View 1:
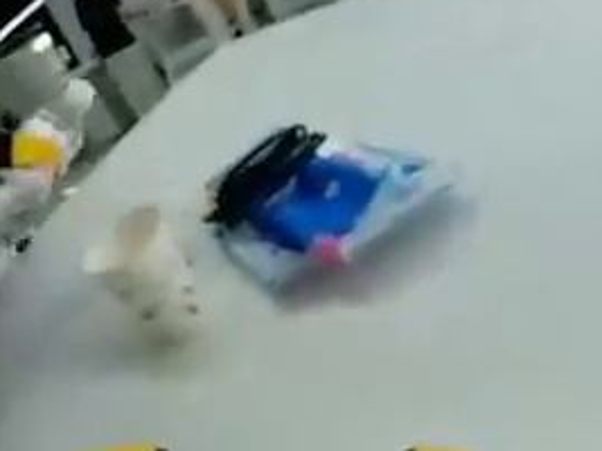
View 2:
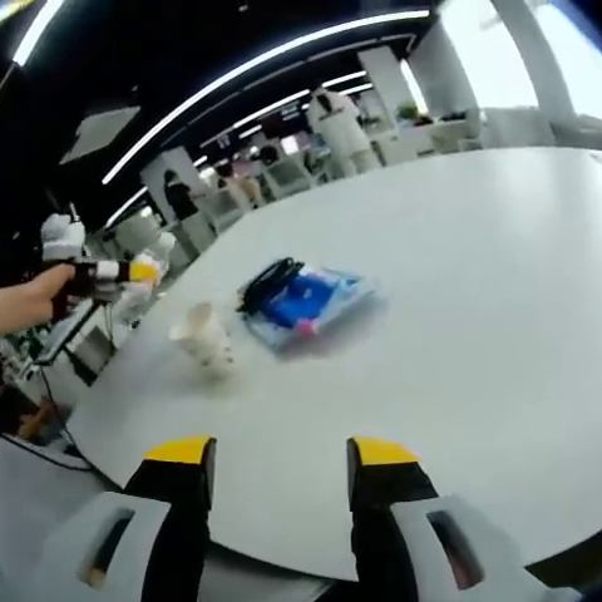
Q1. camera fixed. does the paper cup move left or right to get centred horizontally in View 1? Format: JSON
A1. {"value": "right"}

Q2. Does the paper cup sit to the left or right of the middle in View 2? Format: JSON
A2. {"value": "left"}

